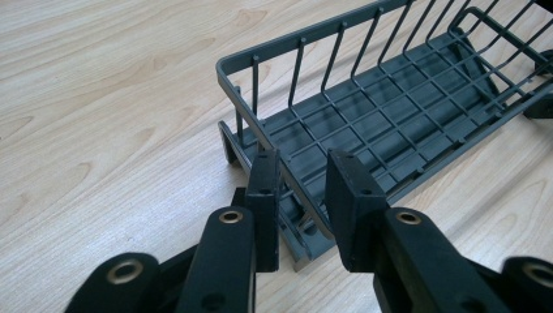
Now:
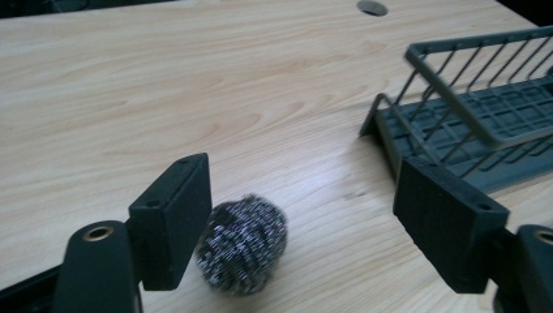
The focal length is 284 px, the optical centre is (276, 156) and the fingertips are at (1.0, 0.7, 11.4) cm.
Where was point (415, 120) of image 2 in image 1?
[284, 139]
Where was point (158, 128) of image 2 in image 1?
out of view
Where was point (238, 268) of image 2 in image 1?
out of view
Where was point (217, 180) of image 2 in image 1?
[28, 287]
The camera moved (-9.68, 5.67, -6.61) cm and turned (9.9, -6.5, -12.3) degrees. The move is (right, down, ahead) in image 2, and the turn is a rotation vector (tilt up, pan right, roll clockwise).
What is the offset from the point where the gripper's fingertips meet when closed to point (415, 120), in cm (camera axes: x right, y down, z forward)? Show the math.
Same point in image 1: (284, 139)
Lens distortion: small
Corrected for the turn = (284, 139) rotated by (-9.9, 6.5, 12.3) degrees = (315, 194)
Shift in x = 315 - 415 = -100 px
Pixels from centre = 315 - 276 = 39 px
Depth = (focal length * move right - pixels from centre * move ahead) / shift = (284 * (-9.68) - 39 * (-6.61)) / (-100) = (-2749.12 - (-257.79)) / (-100) = -2491.33 / (-100) = 24.9 cm
Right of the camera = (x - centre x) * depth / focal length = (415 - 276) * 24.9 / 284 = 12.2 cm
Down from the camera = (y - centre y) * depth / focal length = (120 - 156) * 24.9 / 284 = -3.2 cm
From the fingertips = (right, down, depth) - fingertips = (12.2, -3.2, 24.9) - (1.0, 0.7, 11.4) = (11.2, -3.9, 13.5) cm
Would the fingertips close on that exact spot? no
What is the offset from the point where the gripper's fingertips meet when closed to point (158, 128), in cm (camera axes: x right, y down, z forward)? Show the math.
Same point in image 1: out of view, so can't triangulate
Estimated depth ≈ 26.2 cm
Right of the camera = (x - centre x) * depth / focal length = (158 - 276) * 26.2 / 284 = -10.9 cm
Down from the camera = (y - centre y) * depth / focal length = (128 - 156) * 26.2 / 284 = -2.6 cm
From the fingertips = (right, down, depth) - fingertips = (-10.9, -2.6, 26.2) - (1.0, 0.7, 11.4) = (-11.9, -3.3, 14.8) cm
Would the fingertips close on that exact spot? no
